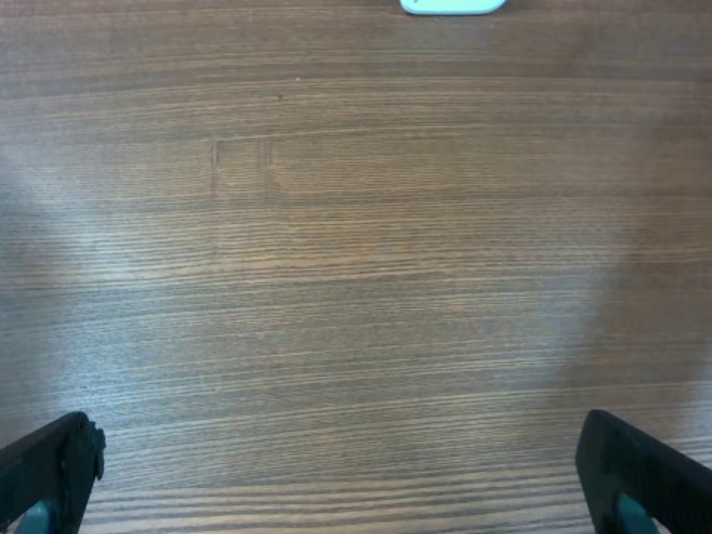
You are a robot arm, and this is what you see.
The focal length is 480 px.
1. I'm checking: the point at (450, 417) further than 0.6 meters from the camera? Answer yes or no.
No
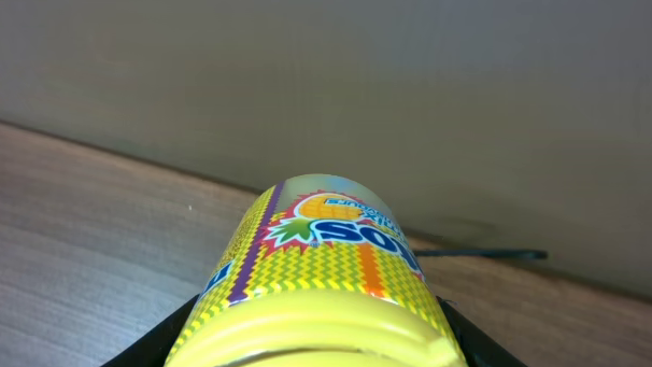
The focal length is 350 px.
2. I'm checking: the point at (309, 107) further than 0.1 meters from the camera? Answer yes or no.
Yes
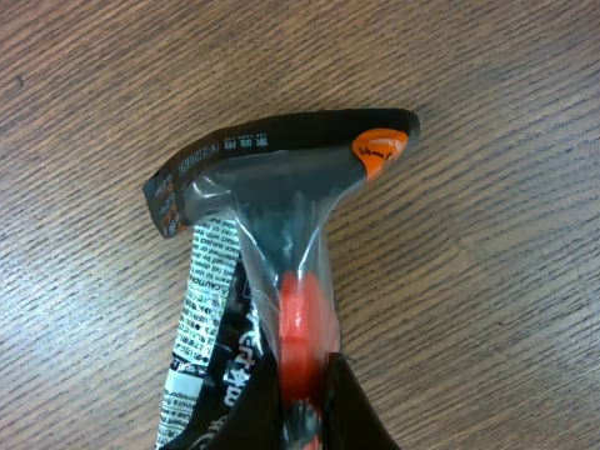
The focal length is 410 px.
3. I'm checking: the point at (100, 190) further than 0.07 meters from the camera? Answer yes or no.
Yes
